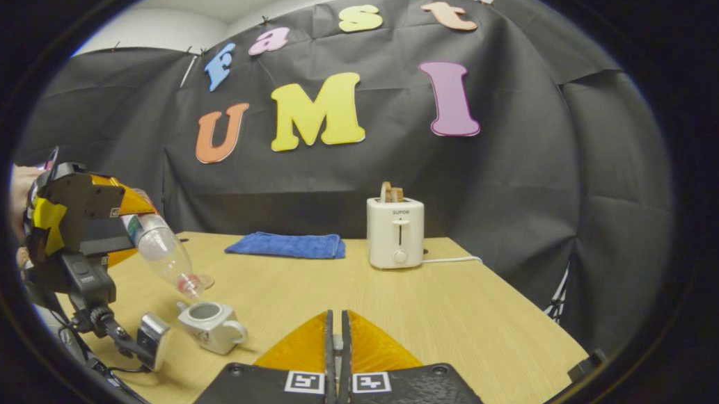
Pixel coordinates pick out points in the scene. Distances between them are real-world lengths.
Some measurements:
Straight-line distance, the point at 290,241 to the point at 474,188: 0.595m.
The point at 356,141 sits 0.692m from the camera.
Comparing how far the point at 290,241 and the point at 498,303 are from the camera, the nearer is the point at 498,303.
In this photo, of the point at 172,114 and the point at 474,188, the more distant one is the point at 172,114.
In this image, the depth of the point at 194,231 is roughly 0.860m.
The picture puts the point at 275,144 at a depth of 0.773m.
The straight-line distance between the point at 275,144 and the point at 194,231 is 0.647m.
